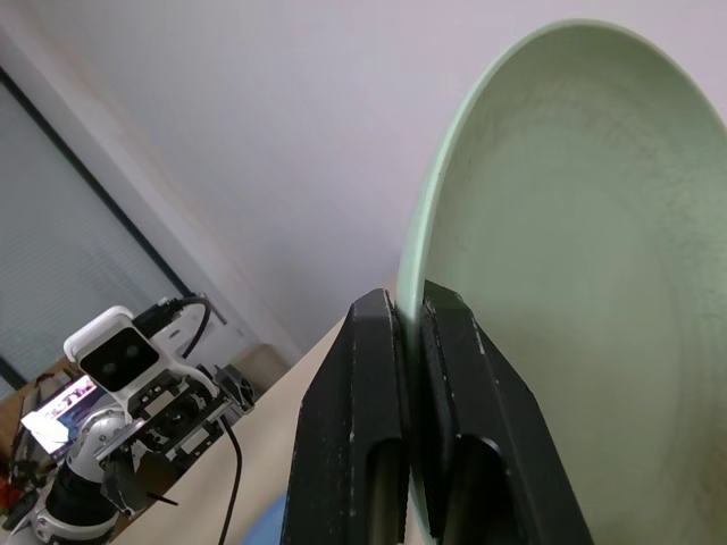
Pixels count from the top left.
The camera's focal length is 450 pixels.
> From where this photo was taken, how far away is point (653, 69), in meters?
About 0.145 meters.
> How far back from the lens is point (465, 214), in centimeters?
About 11.8 centimeters.
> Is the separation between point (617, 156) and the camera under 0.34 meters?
Yes.
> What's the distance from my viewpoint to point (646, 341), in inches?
About 6.3 inches.
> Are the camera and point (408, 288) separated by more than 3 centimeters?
Yes.
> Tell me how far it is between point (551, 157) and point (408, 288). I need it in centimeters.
About 8.6 centimeters.
